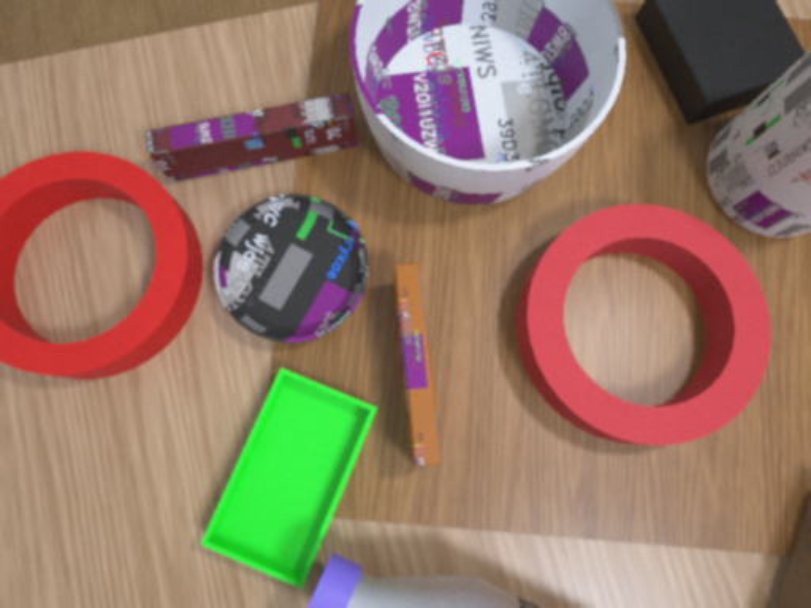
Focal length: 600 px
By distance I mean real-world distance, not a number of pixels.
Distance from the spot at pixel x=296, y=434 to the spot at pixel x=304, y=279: 7.2cm
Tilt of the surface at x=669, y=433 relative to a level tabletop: 0°
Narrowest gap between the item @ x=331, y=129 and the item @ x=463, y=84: 0.4cm
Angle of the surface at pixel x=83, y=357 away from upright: 90°
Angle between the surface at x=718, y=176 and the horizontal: 90°
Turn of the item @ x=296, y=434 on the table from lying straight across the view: 68°
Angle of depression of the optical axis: 78°
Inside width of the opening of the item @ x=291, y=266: 6.7cm
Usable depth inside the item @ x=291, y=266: 1.1cm
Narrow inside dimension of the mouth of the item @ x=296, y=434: 4.2cm
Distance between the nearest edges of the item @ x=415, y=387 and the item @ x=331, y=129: 7.3cm
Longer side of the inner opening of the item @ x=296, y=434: 7.5cm
